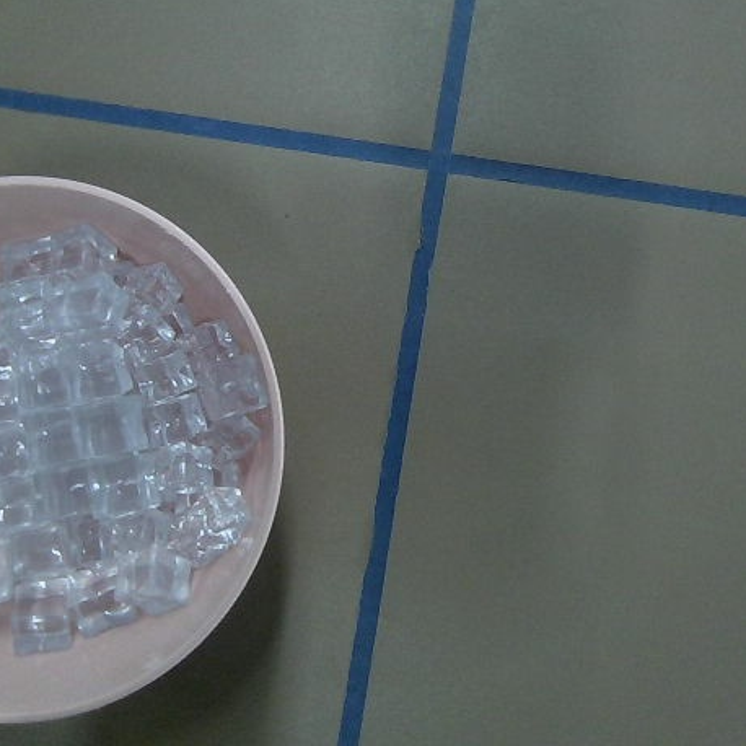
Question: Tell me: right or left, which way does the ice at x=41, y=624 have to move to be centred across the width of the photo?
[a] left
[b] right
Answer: b

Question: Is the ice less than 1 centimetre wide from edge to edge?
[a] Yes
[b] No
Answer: b

